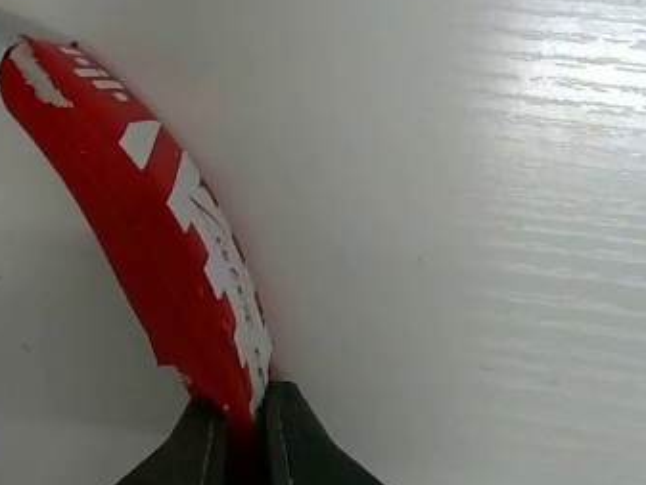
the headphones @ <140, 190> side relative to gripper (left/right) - Left
